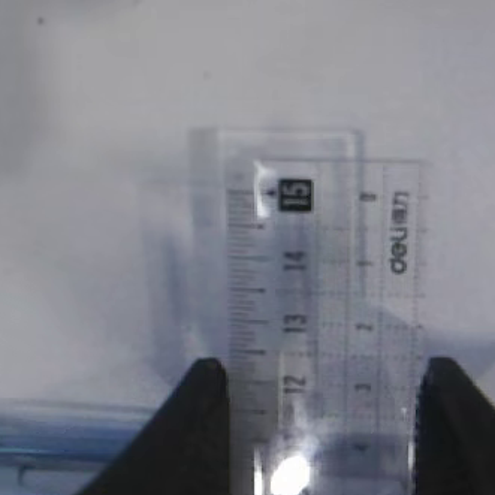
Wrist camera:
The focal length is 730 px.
<question>how far till the fingertips are even with the ruler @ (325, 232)</question>
<answer>0.6cm.</answer>
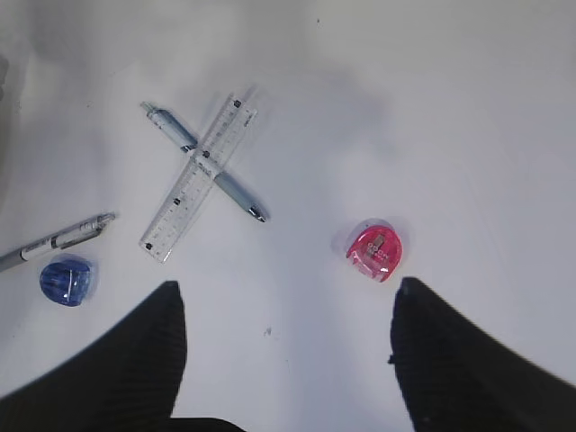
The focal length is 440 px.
<question>how far till the fingertips are even with the pen @ (86, 229)</question>
<answer>25.4cm.</answer>
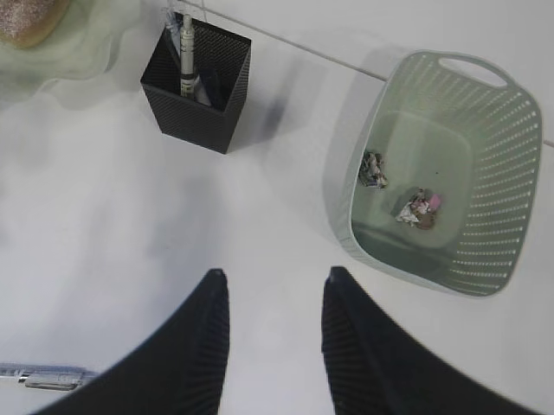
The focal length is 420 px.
<question>how far till the fingertips are even with the basket @ (459, 136)</question>
<answer>35.3cm.</answer>
